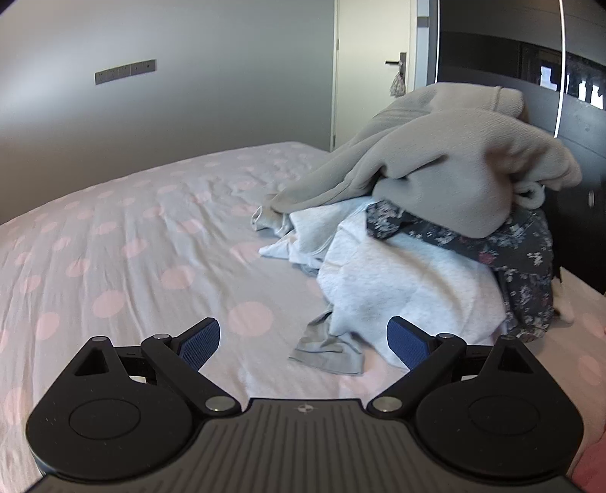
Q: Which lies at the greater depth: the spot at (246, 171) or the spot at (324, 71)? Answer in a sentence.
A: The spot at (324, 71), it's more distant.
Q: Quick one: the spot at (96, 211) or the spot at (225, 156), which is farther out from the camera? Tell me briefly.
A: the spot at (225, 156)
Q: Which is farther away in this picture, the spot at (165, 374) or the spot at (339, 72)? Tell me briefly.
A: The spot at (339, 72), I'd say.
